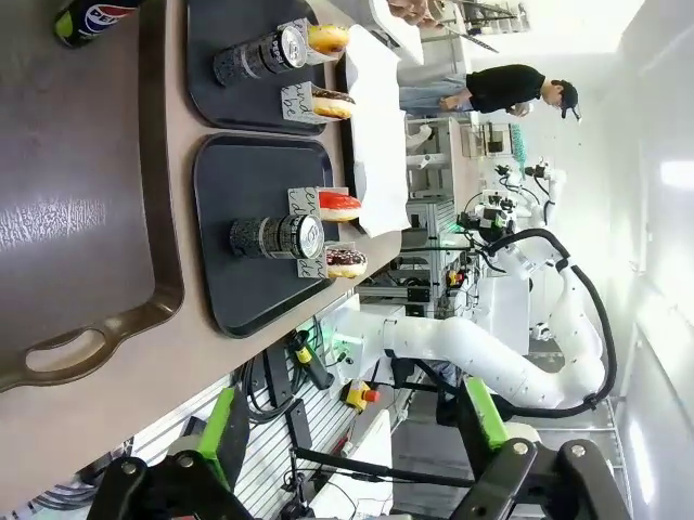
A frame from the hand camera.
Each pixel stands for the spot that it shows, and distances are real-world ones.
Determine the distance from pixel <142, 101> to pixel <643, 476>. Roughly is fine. 13 ft
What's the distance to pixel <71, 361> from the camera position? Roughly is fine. 1 ft
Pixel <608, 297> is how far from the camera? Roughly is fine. 14 ft
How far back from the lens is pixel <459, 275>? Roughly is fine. 9 ft
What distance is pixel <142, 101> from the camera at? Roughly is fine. 1 ft
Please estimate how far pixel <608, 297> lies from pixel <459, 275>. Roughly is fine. 9 ft
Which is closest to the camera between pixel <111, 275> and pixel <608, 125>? Pixel <111, 275>
